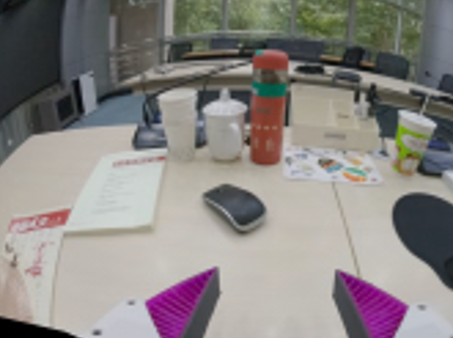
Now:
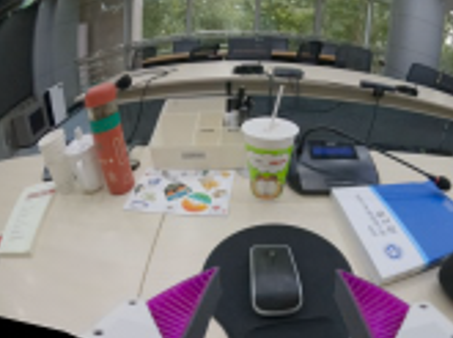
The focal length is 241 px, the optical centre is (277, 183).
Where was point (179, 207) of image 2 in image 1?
[343, 177]
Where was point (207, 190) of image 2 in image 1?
[357, 166]
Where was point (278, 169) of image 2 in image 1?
[422, 150]
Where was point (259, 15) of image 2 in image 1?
[294, 17]
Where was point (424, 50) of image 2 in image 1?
out of view
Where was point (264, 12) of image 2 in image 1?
[300, 15]
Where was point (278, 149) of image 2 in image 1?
[428, 135]
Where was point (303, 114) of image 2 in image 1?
hidden
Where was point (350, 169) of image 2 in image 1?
[449, 158]
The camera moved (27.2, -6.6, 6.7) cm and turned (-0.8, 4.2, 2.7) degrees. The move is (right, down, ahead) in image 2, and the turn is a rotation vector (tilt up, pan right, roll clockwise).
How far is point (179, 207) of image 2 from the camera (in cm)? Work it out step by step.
In image 1: (343, 177)
Lens distortion: too large to triangulate
Estimated depth: about 40.8 cm
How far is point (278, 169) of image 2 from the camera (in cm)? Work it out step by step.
In image 1: (422, 150)
Lens distortion: too large to triangulate
Estimated depth: about 39.6 cm
